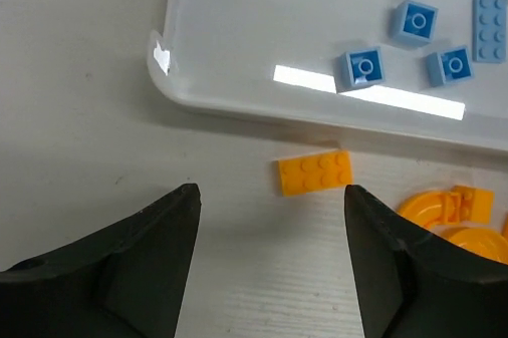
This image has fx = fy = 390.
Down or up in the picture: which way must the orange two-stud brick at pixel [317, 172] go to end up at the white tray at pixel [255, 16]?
Up
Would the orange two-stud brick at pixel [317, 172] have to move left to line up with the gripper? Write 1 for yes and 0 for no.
1
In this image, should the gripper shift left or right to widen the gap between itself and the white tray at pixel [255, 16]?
Right
